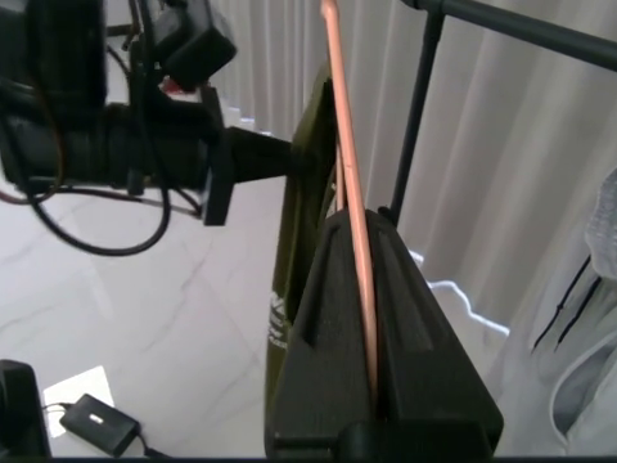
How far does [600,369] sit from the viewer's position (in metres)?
0.407

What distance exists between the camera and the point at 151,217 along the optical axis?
1963mm

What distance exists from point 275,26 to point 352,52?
70.4 centimetres

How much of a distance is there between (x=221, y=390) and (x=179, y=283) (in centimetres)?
51.3

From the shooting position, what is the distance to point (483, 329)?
150.8cm

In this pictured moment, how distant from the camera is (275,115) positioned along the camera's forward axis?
7.986 ft

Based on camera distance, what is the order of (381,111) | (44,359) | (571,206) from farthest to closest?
(381,111)
(44,359)
(571,206)

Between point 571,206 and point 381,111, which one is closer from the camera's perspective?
point 571,206

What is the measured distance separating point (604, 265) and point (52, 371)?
1.499 m

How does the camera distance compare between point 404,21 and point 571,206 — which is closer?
point 571,206

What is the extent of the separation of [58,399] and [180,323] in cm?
42.2

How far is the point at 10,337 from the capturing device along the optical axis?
1418 mm

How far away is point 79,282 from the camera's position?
163.0 cm

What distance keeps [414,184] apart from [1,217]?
72.40 inches

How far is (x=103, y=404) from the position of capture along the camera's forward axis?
4.012 feet

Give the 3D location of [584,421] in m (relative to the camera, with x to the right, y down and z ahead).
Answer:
(0.274, 0.189, 0.399)

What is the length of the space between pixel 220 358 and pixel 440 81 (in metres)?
1.171

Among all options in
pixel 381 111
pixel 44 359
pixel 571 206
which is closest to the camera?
pixel 571 206

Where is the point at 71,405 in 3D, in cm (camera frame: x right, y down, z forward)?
(-69.1, 50.9, 122.2)

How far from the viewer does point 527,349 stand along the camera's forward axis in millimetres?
655

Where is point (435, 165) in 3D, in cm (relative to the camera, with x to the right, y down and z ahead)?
(45.8, -24.0, 148.2)

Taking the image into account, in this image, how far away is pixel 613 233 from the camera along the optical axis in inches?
18.86
